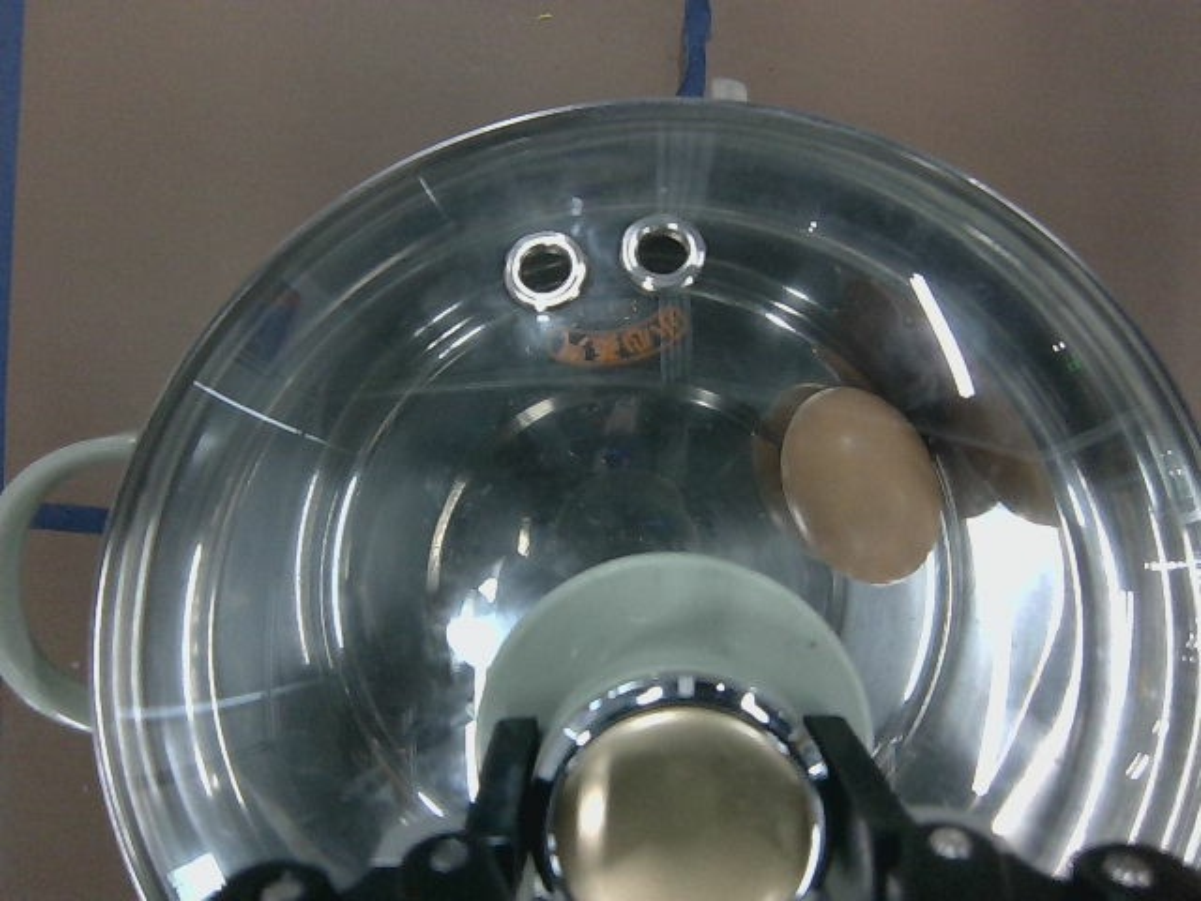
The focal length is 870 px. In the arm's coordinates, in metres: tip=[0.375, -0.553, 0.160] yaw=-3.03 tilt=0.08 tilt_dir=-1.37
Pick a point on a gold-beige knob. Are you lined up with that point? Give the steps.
Gold-beige knob: pixel (685, 806)
Going straight down, the gripper lands at: (670, 770)
Offset right in the picture ≈ 0.001 m
Offset up in the picture ≈ 0.006 m (measured parallel to the ground, though from here the point appears below the landing spot)
Picture right, in the arm's axes = (cos(yaw), sin(yaw)) = (cos(-3.03), sin(-3.03)) = (-0.994, -0.111)
Picture up, in the arm's axes = (-sin(yaw), cos(yaw)) = (0.111, -0.994)
Move = offset right × picture right + offset up × picture up = 0.001 × (-0.994, -0.111) + 0.006 × (0.111, -0.994) = (0.000, -0.006) m
Goal = tip + move = (0.375, -0.553) + (0.000, -0.006) = (0.375, -0.559) m
Length of the move = √(0.000² + (-0.006)²) = 0.006 m
Lined up (within 0.02 m)? 0.006 < 0.02, so yes
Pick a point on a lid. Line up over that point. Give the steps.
Lid: pixel (753, 338)
Going straight down, the gripper lands at: (670, 770)
Offset right in the picture ≈ 0.032 m
Offset up in the picture ≈ 0.090 m
Picture right, in the arm's axes = (cos(yaw), sin(yaw)) = (cos(-3.03), sin(-3.03)) = (-0.994, -0.111)
Picture up, in the arm's axes = (-sin(yaw), cos(yaw)) = (0.111, -0.994)
Move = offset right × picture right + offset up × picture up = 0.032 × (-0.994, -0.111) + 0.090 × (0.111, -0.994) = (-0.022, -0.093) m
Goal = tip + move = (0.375, -0.553) + (-0.022, -0.093) = (0.353, -0.646) m
Length of the move = √((-0.022)² + (-0.093)²) = 0.096 m
Lined up before moving (within 0.02 m)? 0.096 ≥ 0.02, so no
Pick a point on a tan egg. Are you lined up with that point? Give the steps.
Tan egg: pixel (856, 470)
Going straight down, the gripper lands at: (670, 770)
Offset right in the picture ≈ 0.058 m
Offset up in the picture ≈ 0.051 m
Picture right, in the arm's axes = (cos(yaw), sin(yaw)) = (cos(-3.03), sin(-3.03)) = (-0.994, -0.111)
Picture up, in the arm's axes = (-sin(yaw), cos(yaw)) = (0.111, -0.994)
Move = offset right × picture right + offset up × picture up = 0.058 × (-0.994, -0.111) + 0.051 × (0.111, -0.994) = (-0.052, -0.057) m
Goal = tip + move = (0.375, -0.553) + (-0.052, -0.057) = (0.323, -0.610) m
Length of the move = √((-0.052)² + (-0.057)²) = 0.077 m
Lined up (within 0.02 m)? 0.077 ≥ 0.02, so no
